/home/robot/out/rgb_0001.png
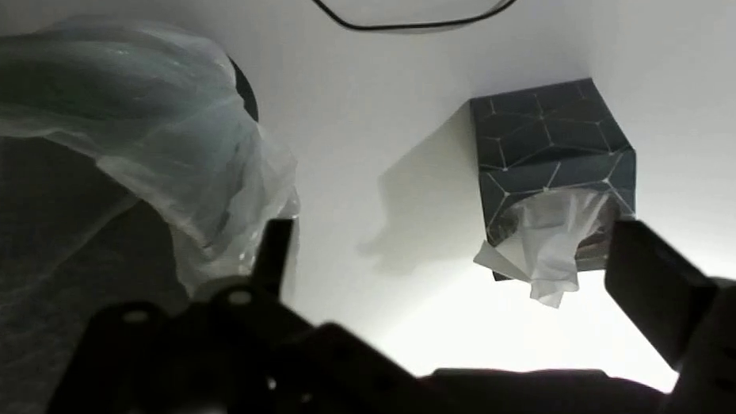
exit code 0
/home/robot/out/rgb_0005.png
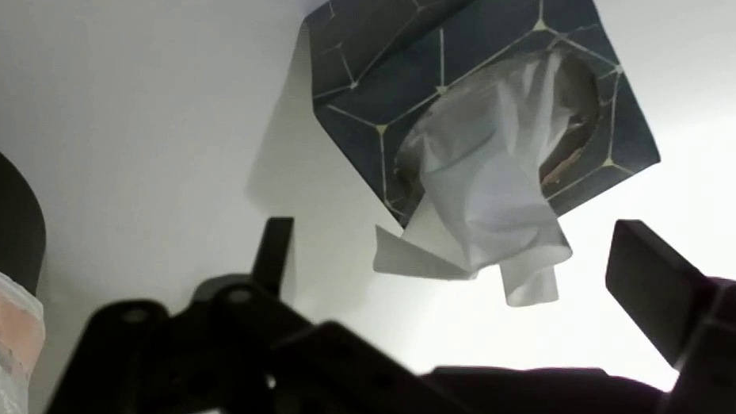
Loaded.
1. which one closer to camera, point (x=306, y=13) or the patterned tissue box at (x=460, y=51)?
The patterned tissue box at (x=460, y=51) sits closer.
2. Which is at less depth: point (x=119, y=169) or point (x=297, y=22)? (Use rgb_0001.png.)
Going with point (x=119, y=169).
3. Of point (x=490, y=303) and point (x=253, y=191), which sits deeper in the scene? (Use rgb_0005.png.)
The more distant is point (x=490, y=303).
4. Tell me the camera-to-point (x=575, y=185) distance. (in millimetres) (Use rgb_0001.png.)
Approximately 437 millimetres.
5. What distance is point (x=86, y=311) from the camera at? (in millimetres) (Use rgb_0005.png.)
Depth: 428 millimetres.
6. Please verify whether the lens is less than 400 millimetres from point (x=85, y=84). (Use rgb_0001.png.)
yes
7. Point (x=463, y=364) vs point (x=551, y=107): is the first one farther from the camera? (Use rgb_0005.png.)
yes
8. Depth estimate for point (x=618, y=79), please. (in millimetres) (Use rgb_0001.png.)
Maybe 522 millimetres.
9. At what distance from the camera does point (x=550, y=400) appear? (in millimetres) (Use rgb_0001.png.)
It's about 93 millimetres away.
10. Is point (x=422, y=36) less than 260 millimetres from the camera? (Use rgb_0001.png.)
no
